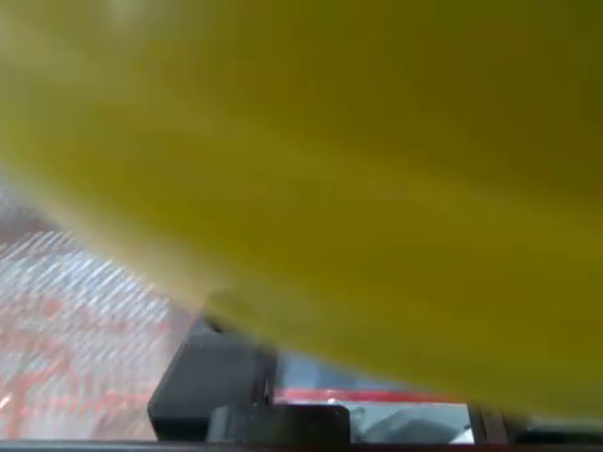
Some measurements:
As far as I can tell, point (60,394) is 33.7cm from the camera.
The actual distance between point (119,303) and point (60,394) is close to 8.1cm.
The range from the camera to point (57,381) is 33.9cm.
In this image, the depth of point (79,328) is roughly 35.8cm.
The 3D distance between point (43,269) and point (79,328) comes to 6.9cm.
Straight-line distance, point (27,392) to point (57,381): 2.1cm.
Looking through the camera, point (119,303) is about 36.0cm away.
